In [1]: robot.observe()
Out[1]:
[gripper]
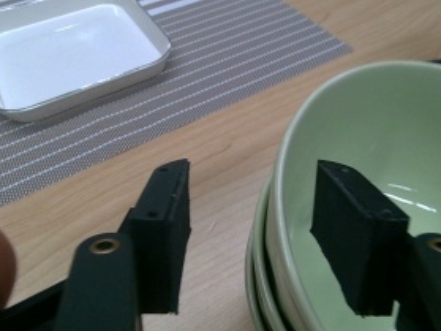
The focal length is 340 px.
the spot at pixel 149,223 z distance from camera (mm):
73
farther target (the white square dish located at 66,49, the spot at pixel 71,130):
white square dish located at 66,49
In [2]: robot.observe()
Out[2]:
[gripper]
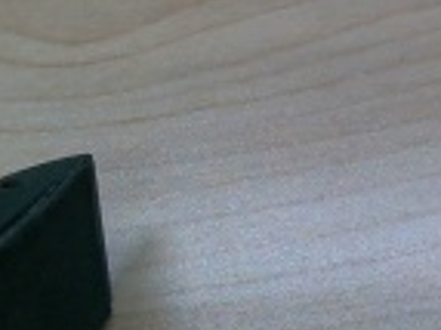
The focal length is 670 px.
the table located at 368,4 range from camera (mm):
122
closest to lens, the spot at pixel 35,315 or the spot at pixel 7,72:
spot at pixel 35,315
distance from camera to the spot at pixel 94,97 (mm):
124
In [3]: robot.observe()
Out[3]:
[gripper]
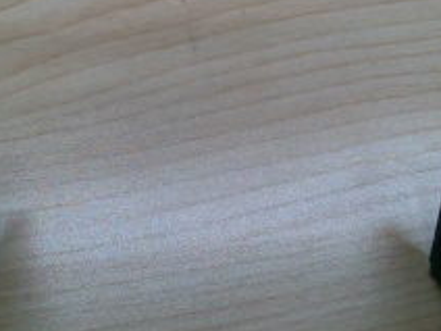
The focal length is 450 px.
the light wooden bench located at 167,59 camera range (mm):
124
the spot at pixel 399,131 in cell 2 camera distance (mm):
110
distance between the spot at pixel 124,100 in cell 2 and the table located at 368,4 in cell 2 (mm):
47
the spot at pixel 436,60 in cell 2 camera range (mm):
114
